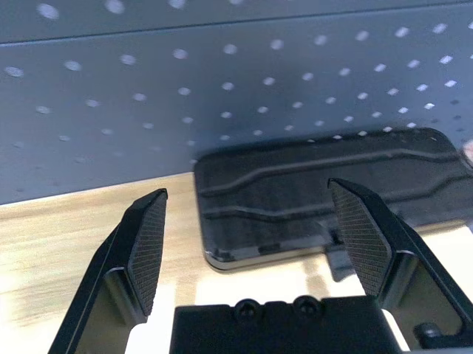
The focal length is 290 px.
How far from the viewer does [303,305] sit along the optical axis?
65 millimetres

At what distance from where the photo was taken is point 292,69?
0.884 feet
